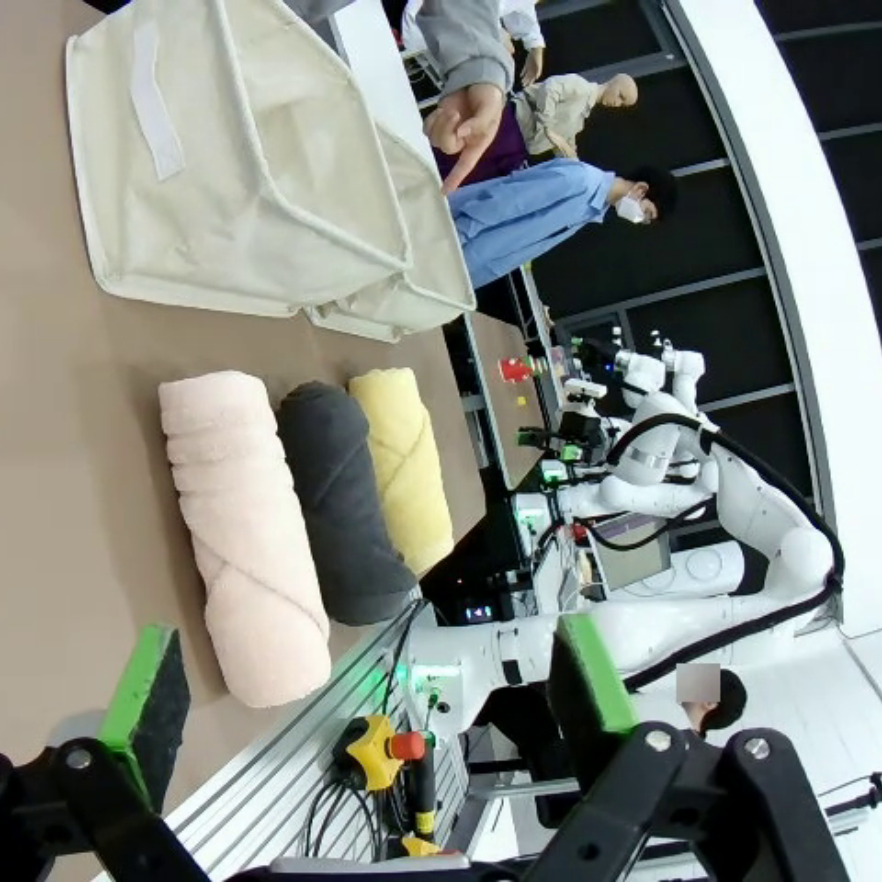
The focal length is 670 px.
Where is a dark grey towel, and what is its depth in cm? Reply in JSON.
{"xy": [366, 579], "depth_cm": 53.9}
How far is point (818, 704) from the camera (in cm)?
297.4
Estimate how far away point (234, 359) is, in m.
0.54
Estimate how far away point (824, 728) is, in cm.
273.9
